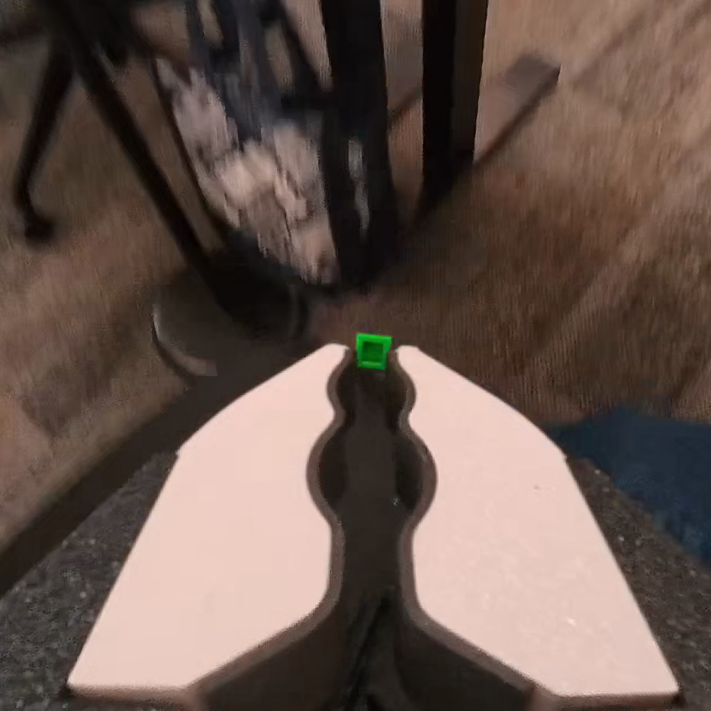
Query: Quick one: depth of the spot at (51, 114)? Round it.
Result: It's roughly 104 cm from the lens.
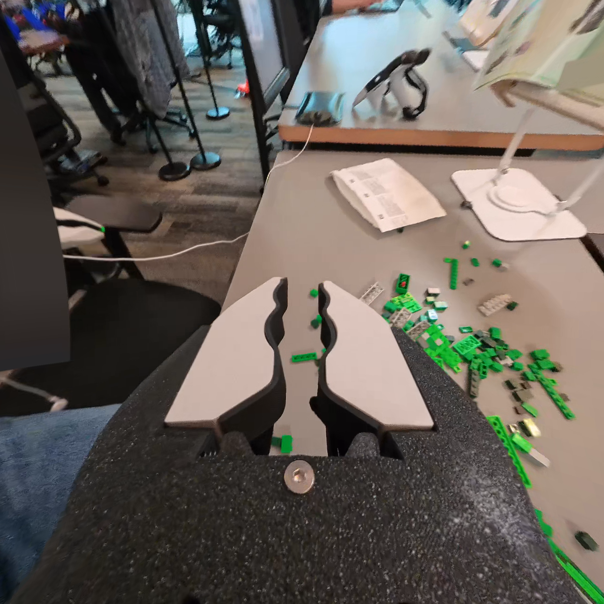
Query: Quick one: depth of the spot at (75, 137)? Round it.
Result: It's roughly 150 cm from the lens.
